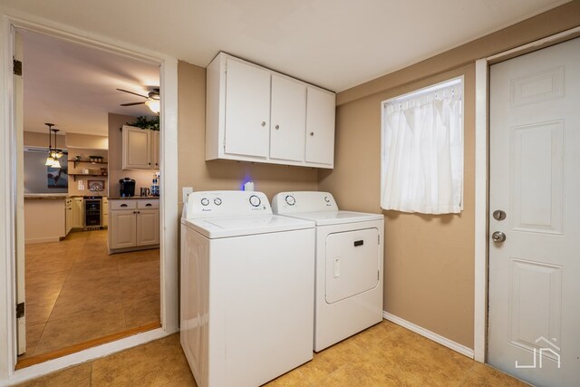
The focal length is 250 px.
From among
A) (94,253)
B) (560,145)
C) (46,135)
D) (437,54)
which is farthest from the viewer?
(46,135)

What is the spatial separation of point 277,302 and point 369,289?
0.96 meters

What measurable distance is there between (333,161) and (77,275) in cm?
365

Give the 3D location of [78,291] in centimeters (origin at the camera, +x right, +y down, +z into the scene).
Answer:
(-239, 110, 281)

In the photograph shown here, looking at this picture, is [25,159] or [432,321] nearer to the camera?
[432,321]

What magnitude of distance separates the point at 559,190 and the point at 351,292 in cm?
147

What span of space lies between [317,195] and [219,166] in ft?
3.36

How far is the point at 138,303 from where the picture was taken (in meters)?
2.56

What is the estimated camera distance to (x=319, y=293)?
5.85 ft

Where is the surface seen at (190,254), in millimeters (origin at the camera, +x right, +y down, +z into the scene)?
(-657, 402, 1650)

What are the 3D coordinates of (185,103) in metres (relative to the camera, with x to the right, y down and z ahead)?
(-0.88, -0.75, 2.08)

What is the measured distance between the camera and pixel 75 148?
6531 mm

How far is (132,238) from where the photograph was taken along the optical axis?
14.5ft

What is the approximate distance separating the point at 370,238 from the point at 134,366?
76.1 inches

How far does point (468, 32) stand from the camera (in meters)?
1.67

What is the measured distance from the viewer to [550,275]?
1514 millimetres

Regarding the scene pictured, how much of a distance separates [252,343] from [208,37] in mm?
2012

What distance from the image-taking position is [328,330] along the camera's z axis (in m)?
1.86

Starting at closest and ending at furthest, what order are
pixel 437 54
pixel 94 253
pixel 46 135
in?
pixel 437 54 < pixel 94 253 < pixel 46 135

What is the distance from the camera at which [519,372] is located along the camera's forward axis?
5.28 ft

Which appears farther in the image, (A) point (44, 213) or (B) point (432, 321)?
(A) point (44, 213)

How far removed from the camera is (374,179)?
242 cm

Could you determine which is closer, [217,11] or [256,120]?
[217,11]
